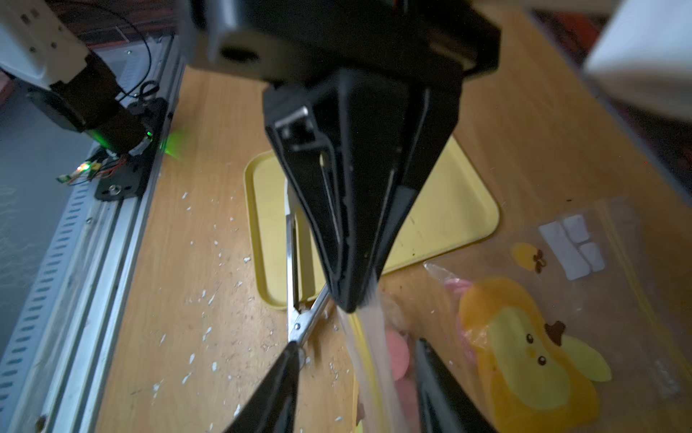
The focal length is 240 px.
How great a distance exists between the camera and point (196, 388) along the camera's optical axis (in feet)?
0.842

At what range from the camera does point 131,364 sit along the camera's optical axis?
0.274 m

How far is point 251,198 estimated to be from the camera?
1.146 feet

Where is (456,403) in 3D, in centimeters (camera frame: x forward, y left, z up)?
(5.8, -2.5, -4.2)

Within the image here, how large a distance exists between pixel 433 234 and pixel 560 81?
340mm

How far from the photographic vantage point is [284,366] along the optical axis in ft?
0.255

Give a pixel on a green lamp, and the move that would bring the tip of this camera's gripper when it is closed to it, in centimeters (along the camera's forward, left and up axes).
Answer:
[149, 135], offset (31.8, 34.4, 17.6)

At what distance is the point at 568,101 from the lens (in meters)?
0.374

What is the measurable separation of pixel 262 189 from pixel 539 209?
37.0 centimetres

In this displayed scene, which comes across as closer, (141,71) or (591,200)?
(591,200)

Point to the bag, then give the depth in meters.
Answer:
[505, 300], 0.227 meters

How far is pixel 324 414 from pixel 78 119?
1.493ft

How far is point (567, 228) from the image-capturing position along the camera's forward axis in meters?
0.264

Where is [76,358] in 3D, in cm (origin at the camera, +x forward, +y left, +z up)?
(28.1, 31.8, -15.5)

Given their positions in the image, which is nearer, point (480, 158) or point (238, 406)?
point (238, 406)

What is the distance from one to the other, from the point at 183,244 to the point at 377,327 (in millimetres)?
333

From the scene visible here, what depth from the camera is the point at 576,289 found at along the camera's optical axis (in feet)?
0.833

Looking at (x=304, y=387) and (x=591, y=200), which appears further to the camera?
(x=591, y=200)

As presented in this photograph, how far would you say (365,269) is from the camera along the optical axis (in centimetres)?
8.8
